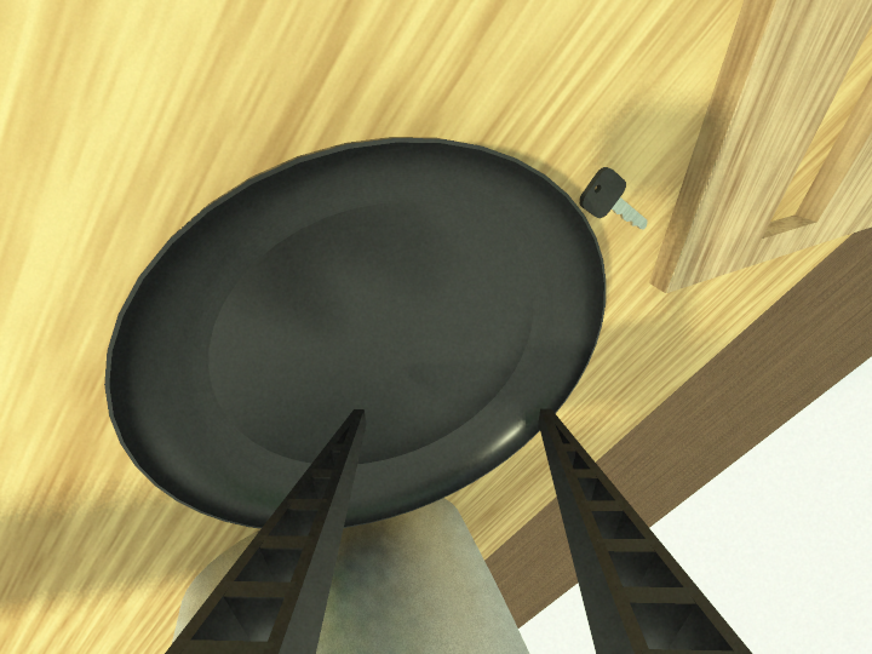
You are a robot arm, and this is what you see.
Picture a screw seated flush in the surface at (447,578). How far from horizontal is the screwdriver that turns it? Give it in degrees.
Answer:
3°
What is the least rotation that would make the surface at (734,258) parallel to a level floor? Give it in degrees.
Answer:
0°
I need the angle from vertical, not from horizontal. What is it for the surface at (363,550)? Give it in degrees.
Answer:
4°
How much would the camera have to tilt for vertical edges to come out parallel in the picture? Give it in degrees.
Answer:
48°
